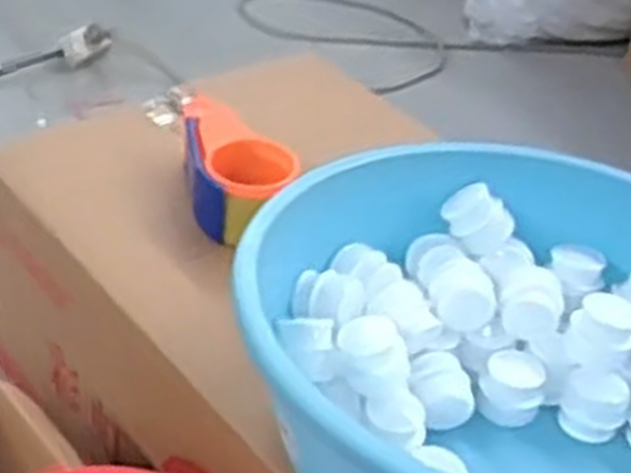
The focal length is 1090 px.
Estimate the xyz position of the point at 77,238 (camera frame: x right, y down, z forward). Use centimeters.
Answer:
(-20.1, 0.2, 90.3)

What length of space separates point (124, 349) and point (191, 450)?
101mm

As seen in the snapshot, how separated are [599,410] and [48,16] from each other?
1.57m

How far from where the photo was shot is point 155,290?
86.1 centimetres

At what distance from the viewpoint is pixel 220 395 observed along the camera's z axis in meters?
0.78

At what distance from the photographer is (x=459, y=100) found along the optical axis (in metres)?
1.92

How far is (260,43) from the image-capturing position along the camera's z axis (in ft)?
6.51

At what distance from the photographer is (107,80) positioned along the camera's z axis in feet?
5.78

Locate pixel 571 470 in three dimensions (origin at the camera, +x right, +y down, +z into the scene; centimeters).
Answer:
(17.2, 16.1, 78.2)

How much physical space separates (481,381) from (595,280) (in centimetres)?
12.0

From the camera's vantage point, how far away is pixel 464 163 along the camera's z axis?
823 millimetres

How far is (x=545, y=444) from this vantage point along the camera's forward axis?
2.583 ft

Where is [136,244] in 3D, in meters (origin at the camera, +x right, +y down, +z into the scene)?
(-0.151, 0.007, 0.905)

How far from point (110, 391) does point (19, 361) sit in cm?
18.4

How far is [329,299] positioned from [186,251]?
178 mm

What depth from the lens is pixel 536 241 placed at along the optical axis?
83.6 centimetres

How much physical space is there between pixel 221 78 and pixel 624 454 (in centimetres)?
61.4

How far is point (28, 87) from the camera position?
1725mm
